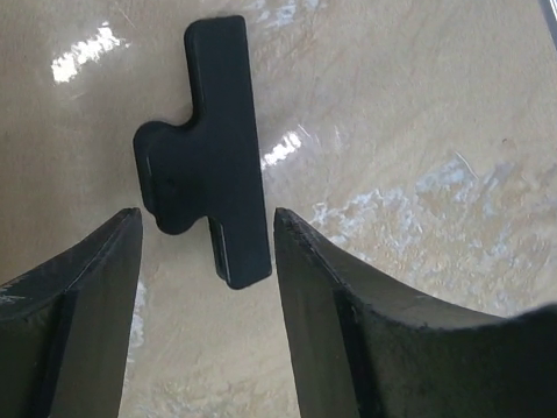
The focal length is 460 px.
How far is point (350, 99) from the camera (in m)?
0.17
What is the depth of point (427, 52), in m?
0.17
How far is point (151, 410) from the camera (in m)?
0.20
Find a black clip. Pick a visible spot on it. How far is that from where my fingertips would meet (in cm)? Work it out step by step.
Where the fingertips would meet: pixel (207, 219), depth ≈ 14.9 cm
Black clip: pixel (198, 168), depth ≈ 16.1 cm
Forward = object depth − fingertip depth = 16.1 − 14.9 = 1.2 cm
Right of the fingertips ≈ -0.3 cm
Down from the fingertips ≈ -1.7 cm
Straight-line distance = √(forward² + right² + down²) = √(1.2² + (-0.3)² + (-1.7)²) = 2.1 cm
